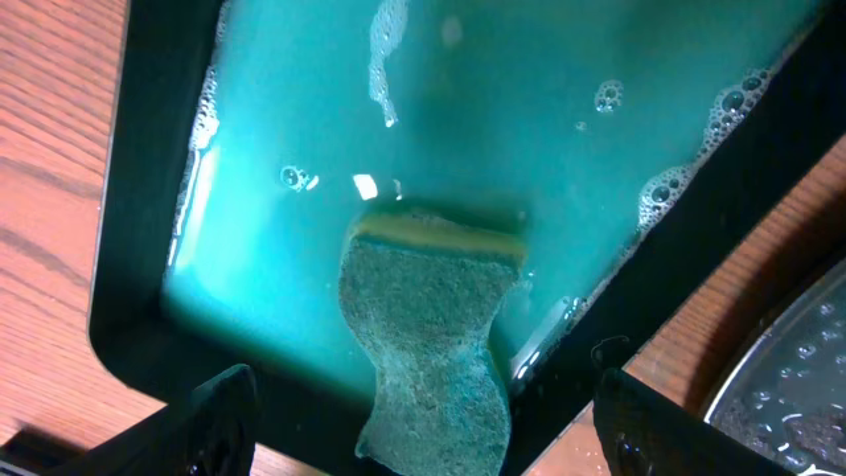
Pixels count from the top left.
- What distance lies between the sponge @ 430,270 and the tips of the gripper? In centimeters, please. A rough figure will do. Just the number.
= 5
